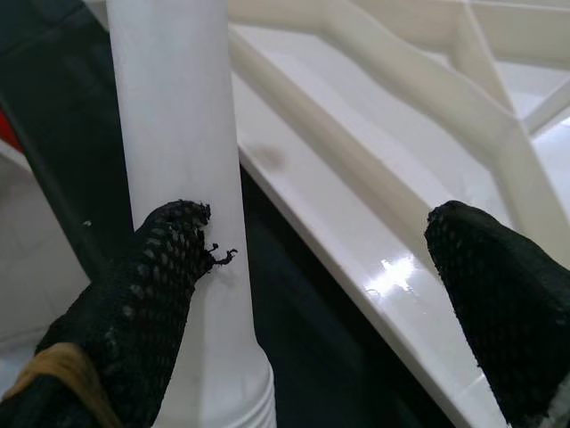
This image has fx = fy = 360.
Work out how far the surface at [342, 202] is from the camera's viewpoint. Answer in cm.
18.4 centimetres
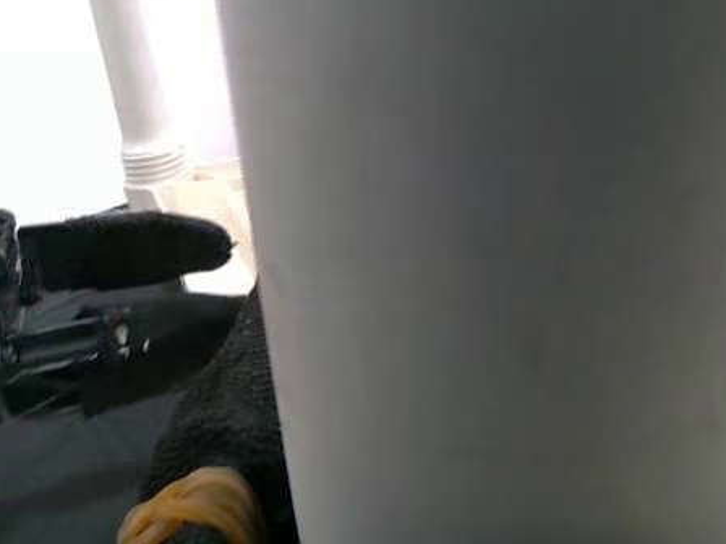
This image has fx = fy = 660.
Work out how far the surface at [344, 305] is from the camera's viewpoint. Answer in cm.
5.5 centimetres
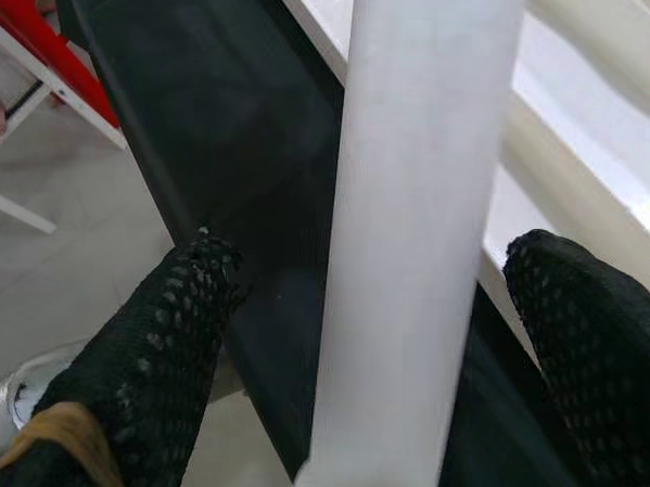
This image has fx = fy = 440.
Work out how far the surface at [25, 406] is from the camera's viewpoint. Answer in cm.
35.5 centimetres
